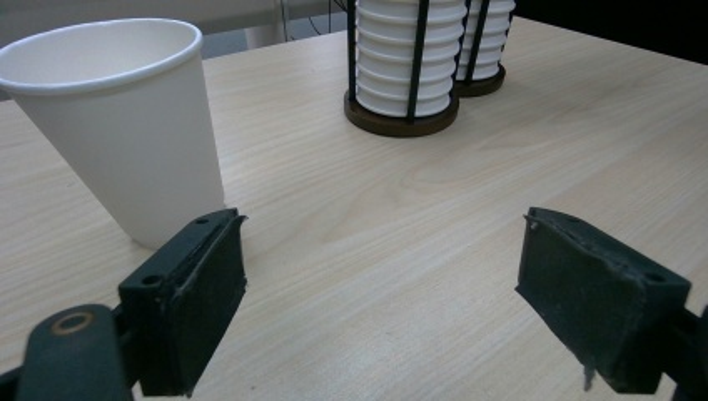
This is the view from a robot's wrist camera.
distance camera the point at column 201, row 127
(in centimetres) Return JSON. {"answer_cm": 18.6}
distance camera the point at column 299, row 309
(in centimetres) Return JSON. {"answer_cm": 18.2}
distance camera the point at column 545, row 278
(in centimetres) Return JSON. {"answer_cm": 8.8}
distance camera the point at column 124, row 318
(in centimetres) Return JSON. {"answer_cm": 6.4}
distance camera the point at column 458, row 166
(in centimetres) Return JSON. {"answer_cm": 27.7}
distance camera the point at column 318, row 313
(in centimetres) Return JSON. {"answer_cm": 18.1}
